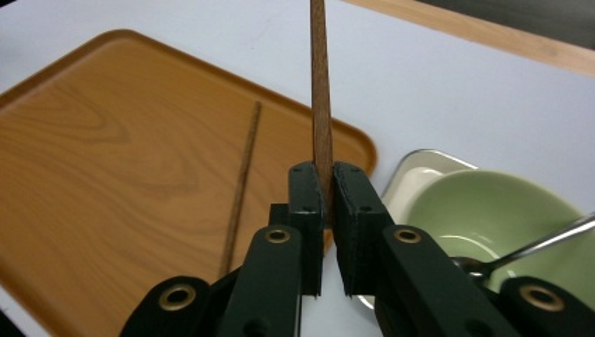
Give me the depth of the surface at (x=215, y=40). I need it in inches. Roughly is fine.

15 inches

what is distance of the surface at (x=573, y=247) to the camera
I need it in inches. Roughly is fine.

7 inches

How far away from the viewer does the surface at (x=58, y=319) sit (inches)? Roughly is fine.

8 inches

